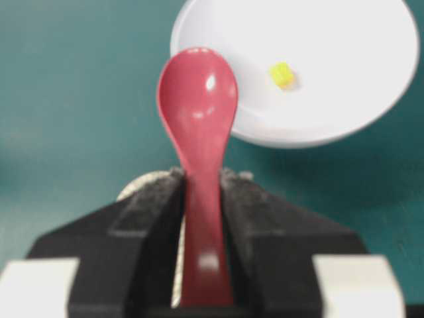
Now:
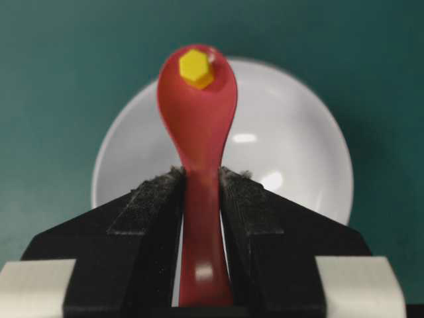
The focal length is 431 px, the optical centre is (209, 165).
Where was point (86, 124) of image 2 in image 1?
[160, 15]
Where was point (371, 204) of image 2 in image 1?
[419, 113]
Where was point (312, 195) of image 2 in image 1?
[372, 80]
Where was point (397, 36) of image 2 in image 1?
out of view
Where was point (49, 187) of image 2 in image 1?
[115, 60]
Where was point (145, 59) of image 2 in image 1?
out of view
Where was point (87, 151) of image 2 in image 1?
[156, 36]
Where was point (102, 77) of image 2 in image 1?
out of view
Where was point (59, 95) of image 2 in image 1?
out of view
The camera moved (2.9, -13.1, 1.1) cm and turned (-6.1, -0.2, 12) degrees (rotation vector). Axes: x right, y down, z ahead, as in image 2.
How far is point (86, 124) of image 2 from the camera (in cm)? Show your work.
Match in image 1: (160, 15)
Lens distortion: small
Without the rotation = (160, 15) rotated by (6.1, 0.2, -12) degrees = (123, -24)
Disparity in y = -24 − 124 = -148 px
Pixels from centre = -24 − 165 = -189 px
Depth = (focal length × move down − pixels from centre × move ahead) / disparity = (431 × (-13.1) − (-189) × 1.1) / (-148) = (-5646.1 − (-207.9)) / (-148) = -5438.2 / (-148) = 36.7 cm
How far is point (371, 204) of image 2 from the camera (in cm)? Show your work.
Match in image 1: (419, 113)
Lens distortion: small
Without the rotation = (419, 113) rotated by (6.1, 0.2, -12) degrees = (405, 22)
Disparity in y = 22 − 204 = -182 px
Pixels from centre = 22 − 165 = -143 px
Depth = (focal length × move down − pixels from centre × move ahead) / disparity = (431 × (-13.1) − (-143) × 1.1) / (-182) = (-5646.1 − (-157.3)) / (-182) = -5488.8 / (-182) = 30.2 cm
